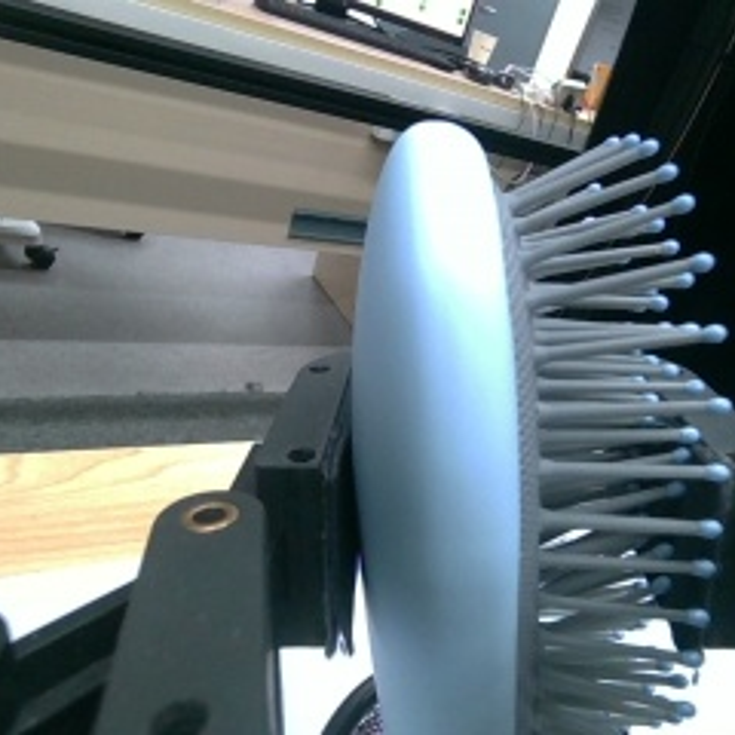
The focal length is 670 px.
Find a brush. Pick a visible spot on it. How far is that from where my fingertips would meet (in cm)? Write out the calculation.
Where the fingertips would meet: pixel (477, 411), depth ≈ 11.4 cm
Brush: pixel (525, 436), depth ≈ 7.5 cm
Ahead = object depth - fingertip depth = 7.5 - 11.4 = -3.9 cm
Right of the fingertips ≈ 0.2 cm
Down from the fingertips ≈ 0.0 cm
Distance = √(ahead² + right² + down²) = √((-3.9)² + 0.2² + 0.0²) = 3.9 cm
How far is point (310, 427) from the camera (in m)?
0.088
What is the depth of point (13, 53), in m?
1.005
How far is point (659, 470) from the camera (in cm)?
8.4
